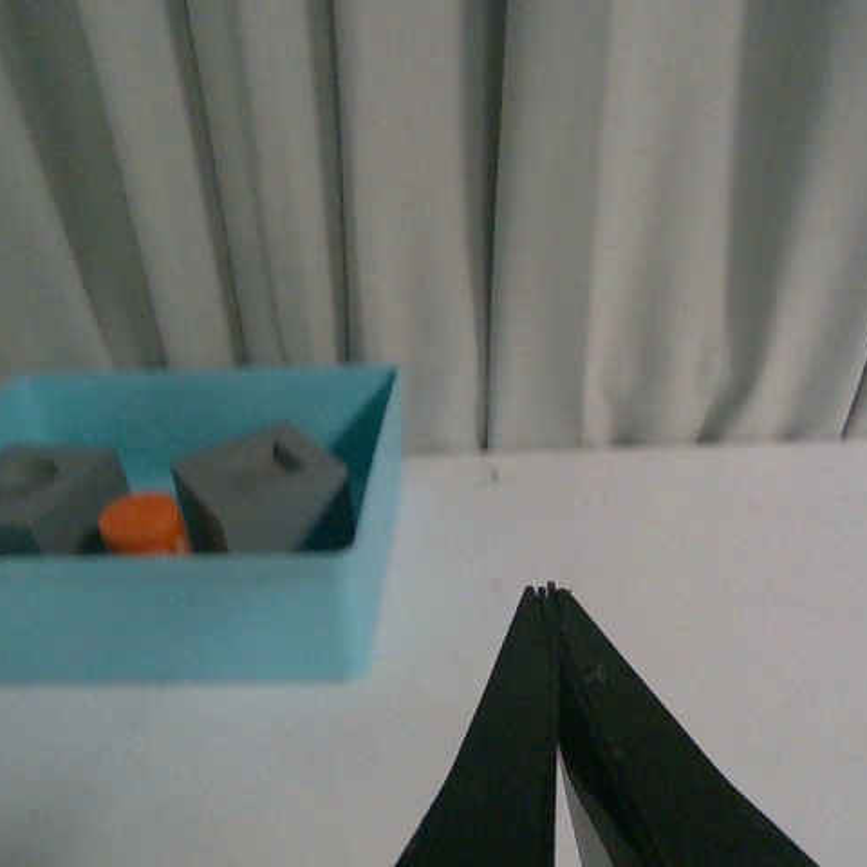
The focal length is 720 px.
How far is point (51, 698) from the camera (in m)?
0.431
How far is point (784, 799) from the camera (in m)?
0.367
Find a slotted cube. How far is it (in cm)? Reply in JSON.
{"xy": [268, 488], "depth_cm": 46.5}
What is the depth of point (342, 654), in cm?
42.2
